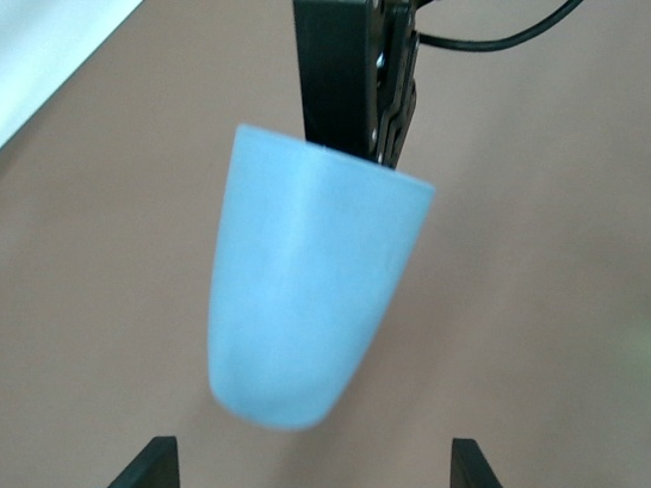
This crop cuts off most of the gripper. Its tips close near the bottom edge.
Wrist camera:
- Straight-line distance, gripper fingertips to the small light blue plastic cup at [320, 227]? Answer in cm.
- 9.1 cm.
